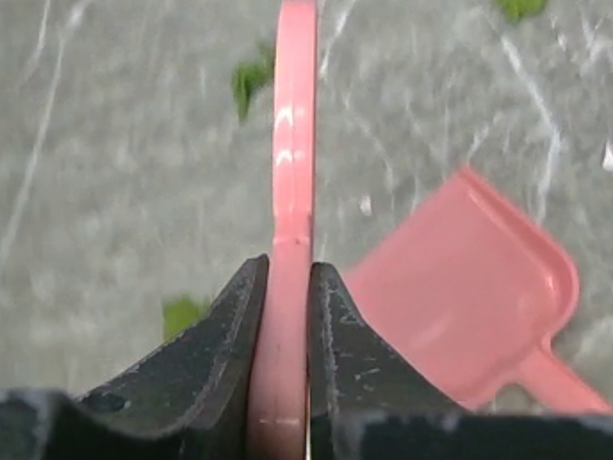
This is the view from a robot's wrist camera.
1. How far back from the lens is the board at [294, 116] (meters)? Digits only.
0.150
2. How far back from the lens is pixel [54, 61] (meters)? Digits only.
0.567
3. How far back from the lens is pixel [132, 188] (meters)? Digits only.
0.525
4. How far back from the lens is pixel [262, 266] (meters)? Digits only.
0.130
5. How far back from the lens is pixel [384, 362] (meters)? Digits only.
0.088
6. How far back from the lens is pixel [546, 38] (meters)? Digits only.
0.523
